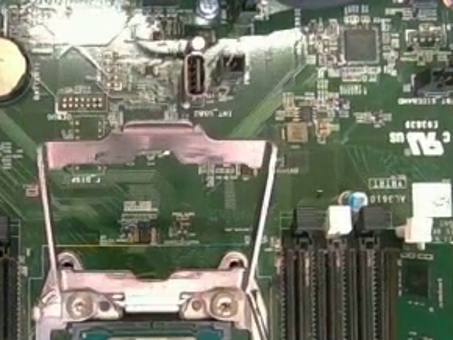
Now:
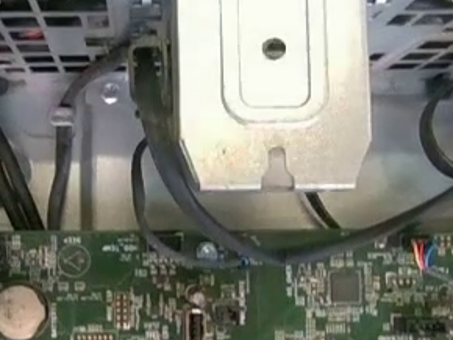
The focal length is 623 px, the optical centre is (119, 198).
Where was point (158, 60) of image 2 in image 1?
out of view
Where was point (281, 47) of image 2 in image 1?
out of view
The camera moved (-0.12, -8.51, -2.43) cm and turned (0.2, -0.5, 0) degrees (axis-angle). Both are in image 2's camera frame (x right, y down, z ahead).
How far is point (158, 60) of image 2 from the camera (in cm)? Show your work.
In image 1: out of view, so can't triangulate
Estimated depth ~ 17.9 cm
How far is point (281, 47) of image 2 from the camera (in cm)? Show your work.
In image 1: out of view, so can't triangulate
Estimated depth ~ 15.8 cm
